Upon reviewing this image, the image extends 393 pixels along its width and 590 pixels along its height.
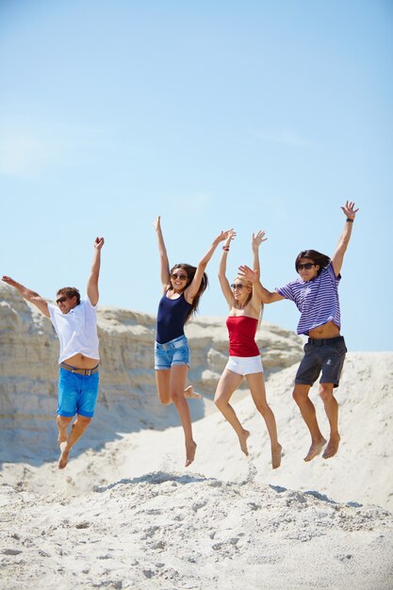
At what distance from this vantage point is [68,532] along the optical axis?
6074 millimetres

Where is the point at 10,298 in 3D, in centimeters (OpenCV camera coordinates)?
(-360, 6, 1389)

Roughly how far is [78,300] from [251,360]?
2.01m

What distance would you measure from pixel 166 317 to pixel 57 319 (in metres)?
1.19

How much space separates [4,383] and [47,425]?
3.70ft

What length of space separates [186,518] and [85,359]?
2286mm

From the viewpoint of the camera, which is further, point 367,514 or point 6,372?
point 6,372

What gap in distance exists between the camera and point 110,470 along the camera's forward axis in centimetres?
1258

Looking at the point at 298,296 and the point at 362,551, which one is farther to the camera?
the point at 298,296

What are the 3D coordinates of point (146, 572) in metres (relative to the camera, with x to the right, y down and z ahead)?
(-0.36, 2.00, 5.16)

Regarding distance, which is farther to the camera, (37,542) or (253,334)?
(253,334)

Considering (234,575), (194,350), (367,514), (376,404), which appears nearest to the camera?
(234,575)

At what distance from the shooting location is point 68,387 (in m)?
7.71

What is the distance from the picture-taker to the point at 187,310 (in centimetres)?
776

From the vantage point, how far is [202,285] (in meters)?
7.85

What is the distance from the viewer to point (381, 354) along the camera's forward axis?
1303cm

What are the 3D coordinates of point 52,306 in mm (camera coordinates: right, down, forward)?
(-1591, 130, 7910)

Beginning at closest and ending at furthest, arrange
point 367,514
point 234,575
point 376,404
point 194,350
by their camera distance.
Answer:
point 234,575
point 367,514
point 376,404
point 194,350

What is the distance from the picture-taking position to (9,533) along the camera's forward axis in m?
5.78

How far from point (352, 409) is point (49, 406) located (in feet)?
18.6

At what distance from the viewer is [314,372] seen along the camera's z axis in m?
7.30

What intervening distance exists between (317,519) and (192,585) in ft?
4.95

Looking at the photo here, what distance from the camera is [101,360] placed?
52.4ft
